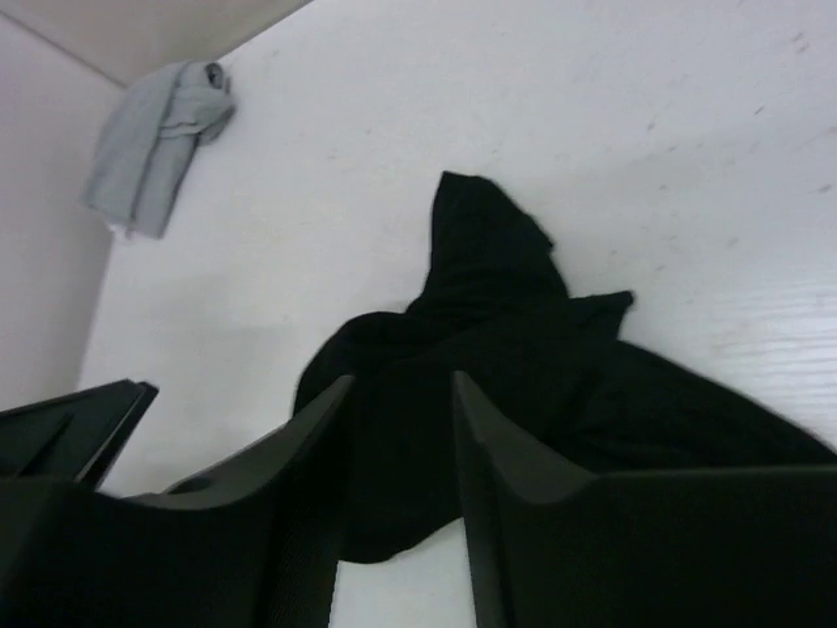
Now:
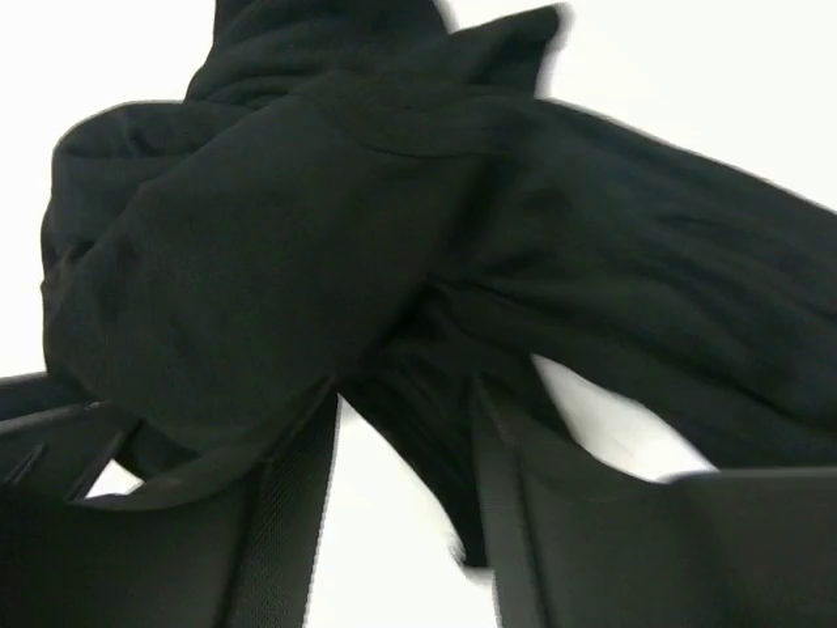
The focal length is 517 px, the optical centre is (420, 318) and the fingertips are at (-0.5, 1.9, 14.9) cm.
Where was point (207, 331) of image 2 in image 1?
[417, 446]
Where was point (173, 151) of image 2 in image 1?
[402, 342]
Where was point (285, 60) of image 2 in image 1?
[469, 299]
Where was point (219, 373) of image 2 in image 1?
[419, 472]
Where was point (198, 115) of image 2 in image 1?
[417, 324]
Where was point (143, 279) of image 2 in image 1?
[381, 410]
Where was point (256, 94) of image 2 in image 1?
[451, 315]
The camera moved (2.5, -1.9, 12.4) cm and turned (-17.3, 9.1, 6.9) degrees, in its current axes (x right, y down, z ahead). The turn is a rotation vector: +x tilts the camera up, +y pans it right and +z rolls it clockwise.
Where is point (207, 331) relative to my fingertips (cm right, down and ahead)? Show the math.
Match in image 1: (417, 446)
Lens distortion: small
Corrected for the turn = (417, 446) rotated by (17.3, -9.1, -6.9) degrees = (341, 292)
Parallax in x = 341 − 207 = 134 px
Pixels from centre = 341 − 420 = -79 px
Depth = (focal length × move right − pixels from centre × move ahead) ÷ parallax = (517 × 2.5 − (-79) × 12.4) ÷ 134 = (1292.5 − (-979.6)) ÷ 134 = 2272.1 ÷ 134 = 17.0 cm
Right of the camera = (x − centre x) × depth ÷ focal length = (207 − 420) × 17.0 ÷ 517 = -7.0 cm
Down from the camera = (y − centre y) × depth ÷ focal length = (331 − 318) × 17.0 ÷ 517 = 0.4 cm
Offset = (right, down, depth) − fingertips = (-7.0, 0.4, 17.0) − (-0.5, 1.9, 14.9) = (-6.5, -1.5, 2.1) cm
Between the fingers? no
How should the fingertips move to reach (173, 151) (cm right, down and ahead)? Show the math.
Match in image 1: (402, 342)
Lens distortion: small
Corrected for the turn = (402, 342) rotated by (17.3, -9.1, -6.9) degrees = (310, 189)
Parallax in x = 310 − 173 = 137 px
Pixels from centre = 310 − 420 = -110 px
Depth = (focal length × move right − pixels from centre × move ahead) ÷ parallax = (517 × 2.5 − (-110) × 12.4) ÷ 137 = (1292.5 − (-1364)) ÷ 137 = 2656.5 ÷ 137 = 19.4 cm
Right of the camera ≈ -9.4 cm
Down from the camera ≈ -6.3 cm
Offset = (right, down, depth) − fingertips = (-9.4, -6.3, 19.4) − (-0.5, 1.9, 14.9) = (-8.9, -8.2, 4.5) cm
Between the fingers? no
